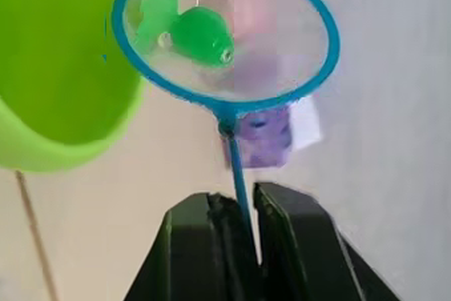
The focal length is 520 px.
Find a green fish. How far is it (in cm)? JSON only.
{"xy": [196, 33], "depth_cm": 17.1}
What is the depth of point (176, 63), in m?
0.17
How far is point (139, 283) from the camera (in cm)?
6.8
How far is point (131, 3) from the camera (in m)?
0.17
